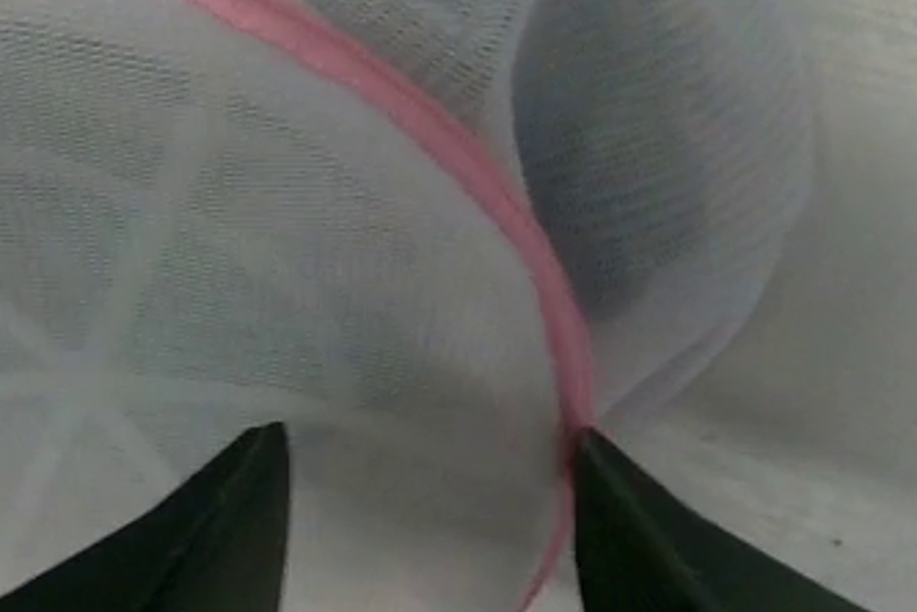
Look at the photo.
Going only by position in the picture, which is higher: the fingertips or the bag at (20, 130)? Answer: The bag at (20, 130).
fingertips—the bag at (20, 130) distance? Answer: Roughly 6.4 cm.
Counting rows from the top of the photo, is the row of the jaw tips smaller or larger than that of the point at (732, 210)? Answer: Larger.
